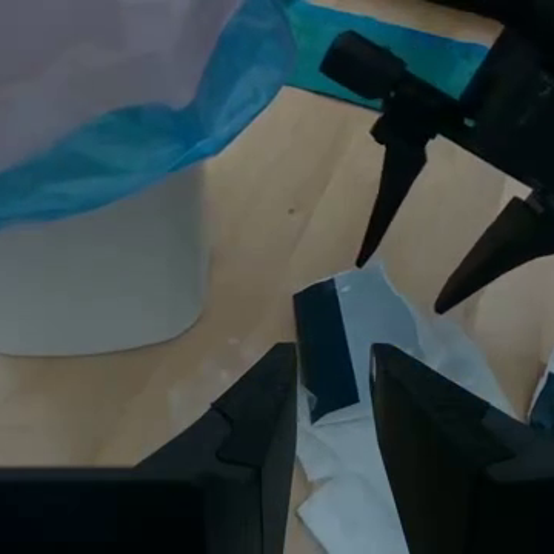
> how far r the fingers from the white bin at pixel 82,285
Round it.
approximately 6 in
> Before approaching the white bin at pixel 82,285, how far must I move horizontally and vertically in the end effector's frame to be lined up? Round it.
left: 4 in, down: 1 in
